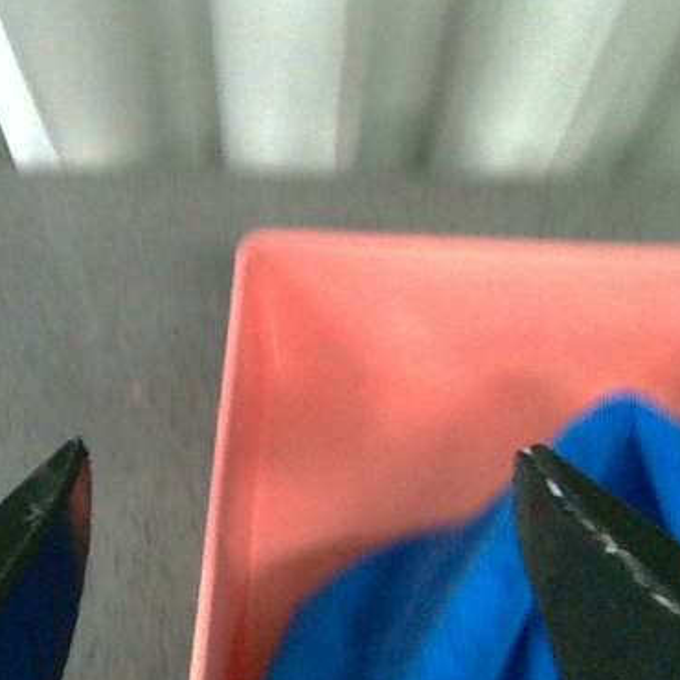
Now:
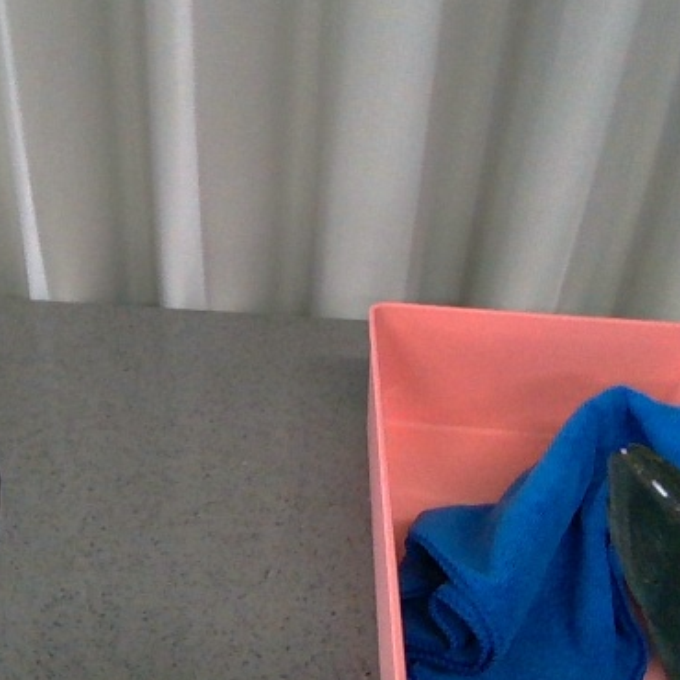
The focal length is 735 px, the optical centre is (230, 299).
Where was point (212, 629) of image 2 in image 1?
out of view
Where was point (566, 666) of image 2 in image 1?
out of view
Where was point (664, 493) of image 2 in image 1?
on the gripper
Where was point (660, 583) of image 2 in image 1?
on the gripper
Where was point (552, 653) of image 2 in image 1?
out of view
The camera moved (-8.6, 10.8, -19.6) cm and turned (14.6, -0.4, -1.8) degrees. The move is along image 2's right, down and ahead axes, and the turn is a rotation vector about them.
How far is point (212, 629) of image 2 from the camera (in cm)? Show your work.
Match in image 1: out of view, so can't triangulate
Depth: about 41.9 cm
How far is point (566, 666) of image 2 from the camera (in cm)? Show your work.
Match in image 1: out of view, so can't triangulate
Depth: about 37.8 cm
